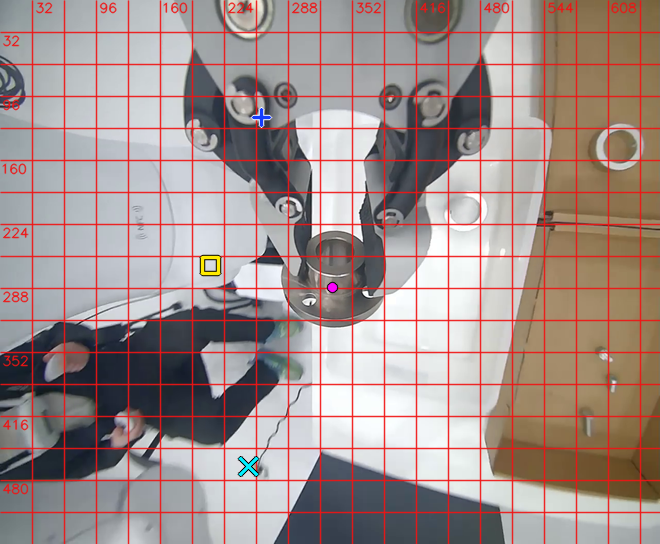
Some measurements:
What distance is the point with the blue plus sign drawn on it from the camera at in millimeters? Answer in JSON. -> {"result_mm": 62}
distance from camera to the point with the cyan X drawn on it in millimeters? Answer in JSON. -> {"result_mm": 1691}
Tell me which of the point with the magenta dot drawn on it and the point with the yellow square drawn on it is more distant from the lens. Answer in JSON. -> {"result": "point with the yellow square drawn on it"}
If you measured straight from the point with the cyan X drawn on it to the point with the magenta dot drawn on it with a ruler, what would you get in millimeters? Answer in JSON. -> {"result_mm": 2203}
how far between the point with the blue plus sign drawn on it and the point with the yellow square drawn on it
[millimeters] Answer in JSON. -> {"result_mm": 362}
